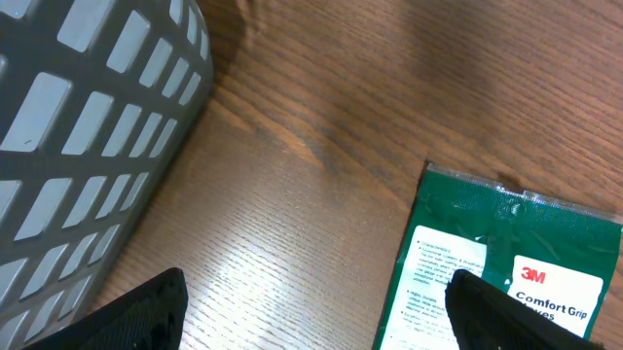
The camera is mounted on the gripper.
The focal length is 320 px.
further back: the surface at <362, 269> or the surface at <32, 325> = the surface at <362, 269>
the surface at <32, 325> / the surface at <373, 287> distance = 20 cm
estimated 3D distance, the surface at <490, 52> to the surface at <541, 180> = 10 cm
